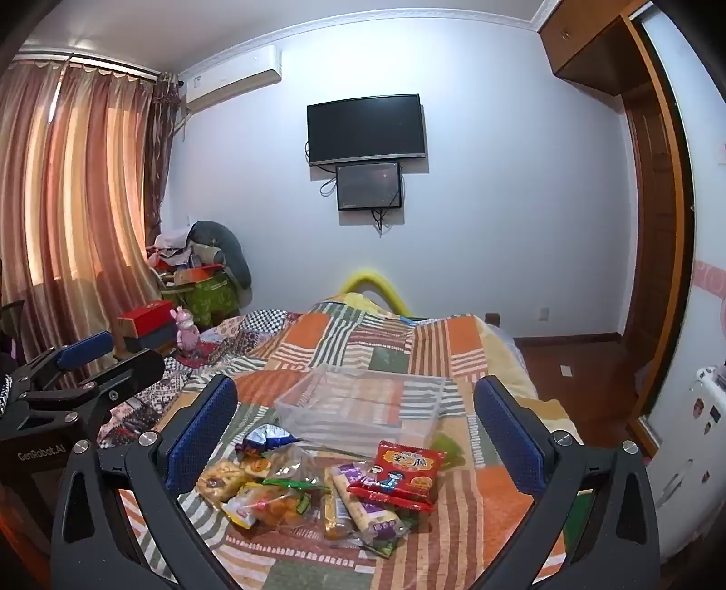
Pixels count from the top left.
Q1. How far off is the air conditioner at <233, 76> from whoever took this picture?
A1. Roughly 142.3cm

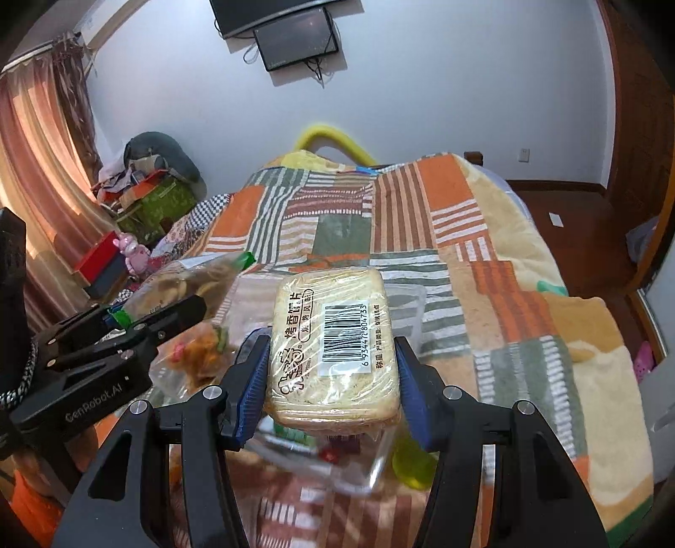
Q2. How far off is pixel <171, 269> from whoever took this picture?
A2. Roughly 14.7cm

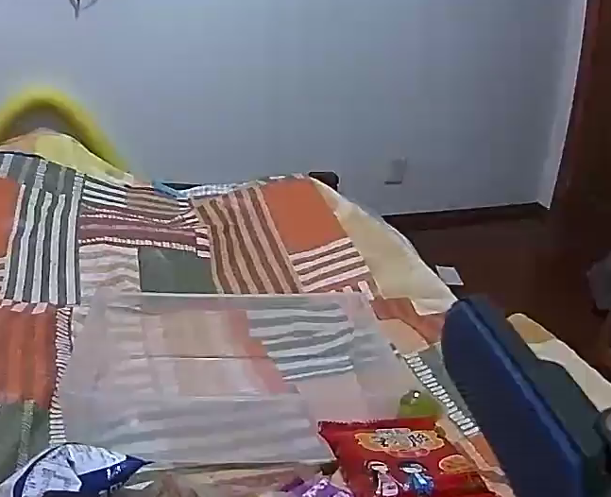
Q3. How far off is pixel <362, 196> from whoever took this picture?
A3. Roughly 221.9cm

